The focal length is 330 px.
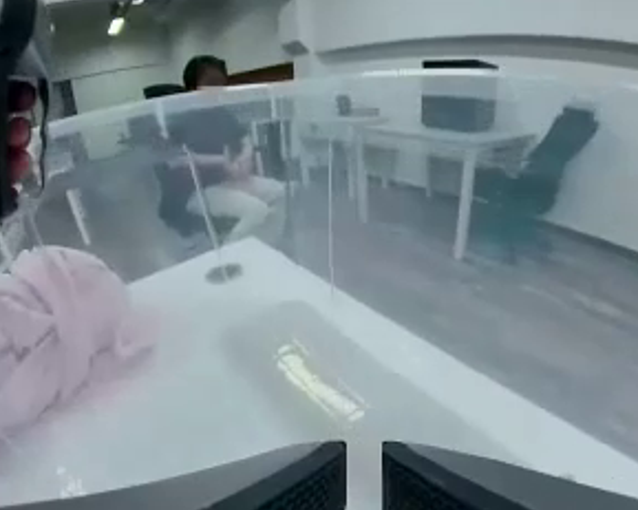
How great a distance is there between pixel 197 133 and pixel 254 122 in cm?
6.8

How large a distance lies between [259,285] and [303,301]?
0.092 m

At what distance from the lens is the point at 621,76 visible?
5.000ft

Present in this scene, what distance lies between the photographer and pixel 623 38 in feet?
4.516

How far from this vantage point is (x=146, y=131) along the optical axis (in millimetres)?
325

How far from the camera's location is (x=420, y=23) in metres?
2.515

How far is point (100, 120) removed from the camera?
0.294 m

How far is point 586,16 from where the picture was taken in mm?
1506

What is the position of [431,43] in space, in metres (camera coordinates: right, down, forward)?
(0.944, -1.899, 2.589)

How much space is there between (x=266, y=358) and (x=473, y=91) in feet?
1.205

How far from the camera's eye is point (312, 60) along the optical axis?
377.0 centimetres

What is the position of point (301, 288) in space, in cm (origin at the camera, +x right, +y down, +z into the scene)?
(-2.8, 5.2, 52.3)

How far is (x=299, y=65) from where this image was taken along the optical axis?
156.11 inches

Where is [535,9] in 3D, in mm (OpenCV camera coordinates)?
(1441, -1757, 1756)

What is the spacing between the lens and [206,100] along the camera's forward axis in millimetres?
346
